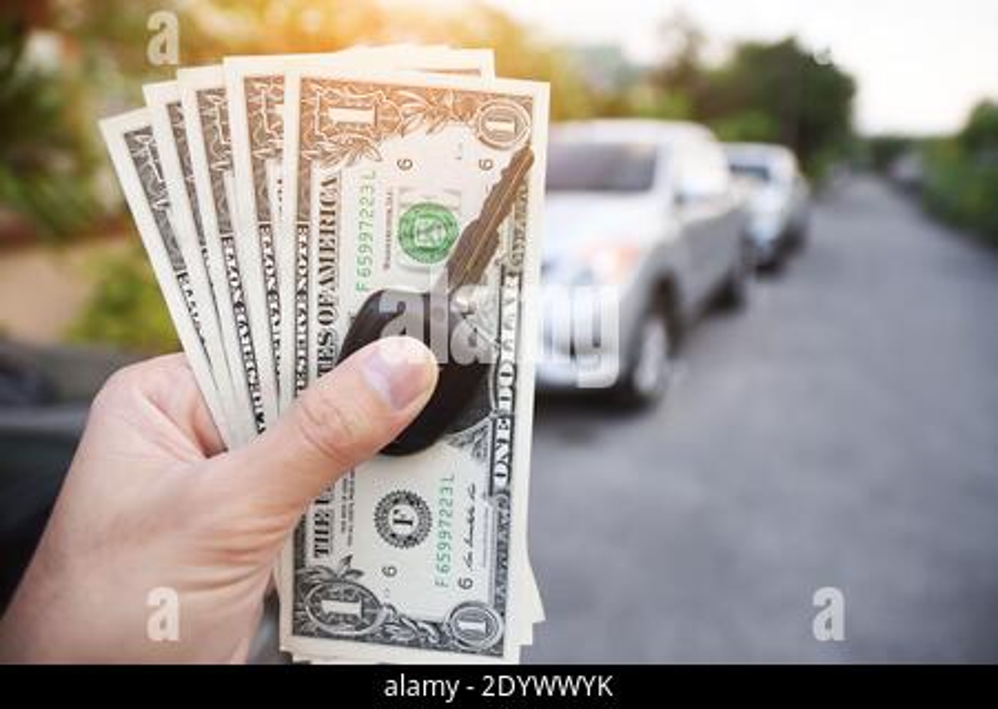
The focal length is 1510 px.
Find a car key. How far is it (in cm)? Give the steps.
Position in the image: (444, 315)
Edge pixels: (391, 455), (524, 147)
Size in pixels = √((524 - 391)² + (455 - 147)²) = 335 px
Real size ≈ 8.4 cm
Distance = focal length × real size / size in pixels = 1510 × 8.4 / 335 = 37.9 cm
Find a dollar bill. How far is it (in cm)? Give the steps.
Position in the image: (469, 481)
Edge pixels: (411, 78), (420, 659)
Size in pixels = √((420 - 411)² + (659 - 78)²) = 581 px
Real size ≈ 15.3 cm
Distance = focal length × real size / size in pixels = 1510 × 15.3 / 581 = 39.8 cm
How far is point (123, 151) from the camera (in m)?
0.40
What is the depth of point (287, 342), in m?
0.39
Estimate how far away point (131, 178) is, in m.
0.40
